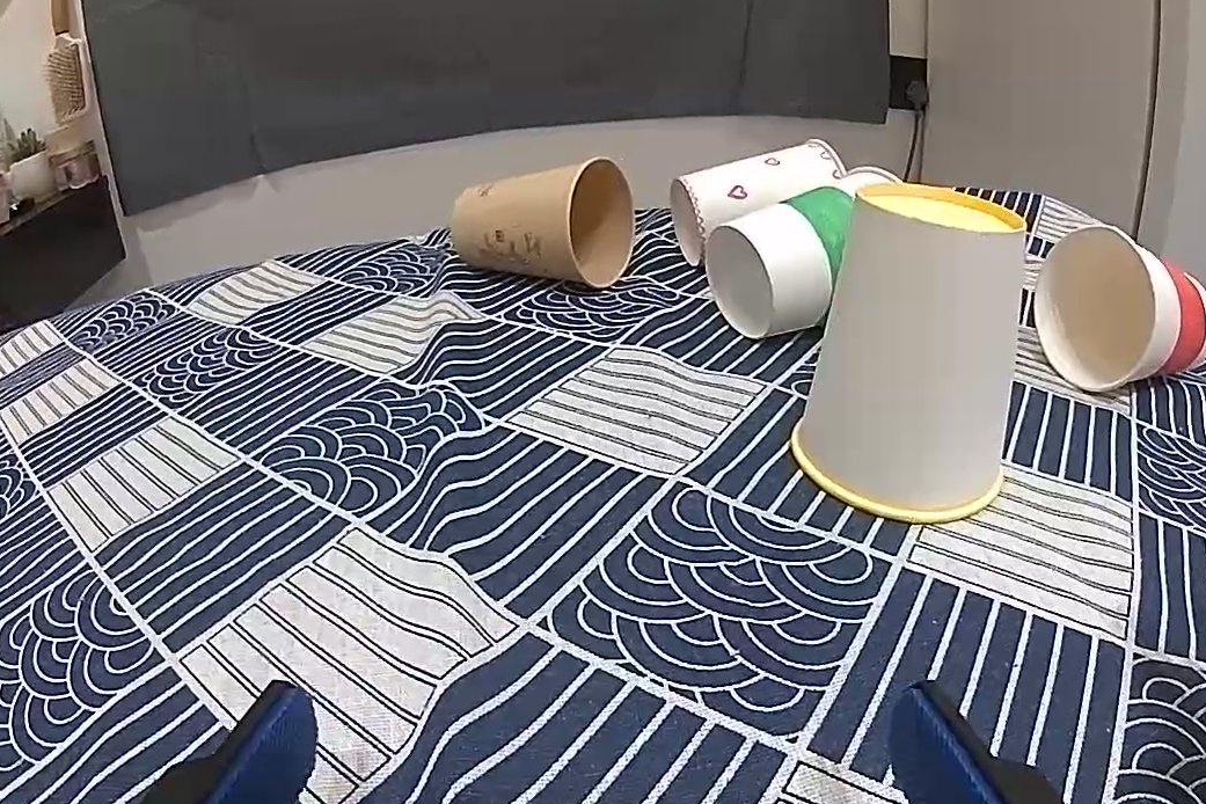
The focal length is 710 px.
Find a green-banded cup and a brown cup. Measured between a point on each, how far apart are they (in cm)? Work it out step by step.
Green-banded cup: pixel (782, 268), depth ≈ 28.0 cm
Brown cup: pixel (550, 239), depth ≈ 34.3 cm
Gap in the image plane ≈ 10.6 cm
Depth gap = 34.3 - 28.0 = 6.3 cm
Distance = √(gap in the image plane² + depth gap²) = √(10.6² + 6.3²) = 12.3 cm
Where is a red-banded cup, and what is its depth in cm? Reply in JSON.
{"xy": [1124, 308], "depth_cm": 24.5}
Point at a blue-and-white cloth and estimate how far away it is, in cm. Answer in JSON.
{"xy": [371, 476], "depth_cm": 24.0}
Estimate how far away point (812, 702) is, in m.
0.158
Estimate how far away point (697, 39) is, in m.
0.842
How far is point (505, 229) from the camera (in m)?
0.358
